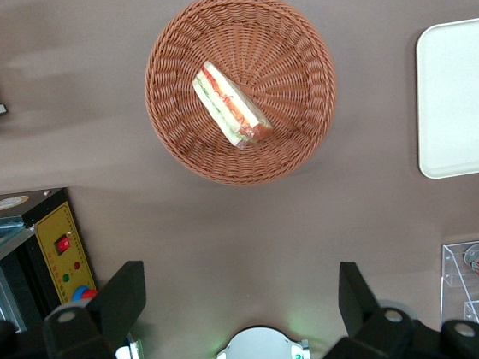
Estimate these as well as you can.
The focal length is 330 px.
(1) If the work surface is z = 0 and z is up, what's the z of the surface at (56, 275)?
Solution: 10.0 cm
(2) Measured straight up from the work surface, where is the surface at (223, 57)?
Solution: 1.6 cm
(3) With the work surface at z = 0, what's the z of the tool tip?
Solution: 43.0 cm
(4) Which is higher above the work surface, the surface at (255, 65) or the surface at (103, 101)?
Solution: The surface at (255, 65)
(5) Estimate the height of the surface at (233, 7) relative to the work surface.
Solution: 4.5 cm
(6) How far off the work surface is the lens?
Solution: 57.1 cm
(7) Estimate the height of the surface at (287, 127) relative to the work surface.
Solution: 1.6 cm
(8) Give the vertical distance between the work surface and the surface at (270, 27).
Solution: 1.6 cm
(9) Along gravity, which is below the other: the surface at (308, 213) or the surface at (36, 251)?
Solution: The surface at (308, 213)
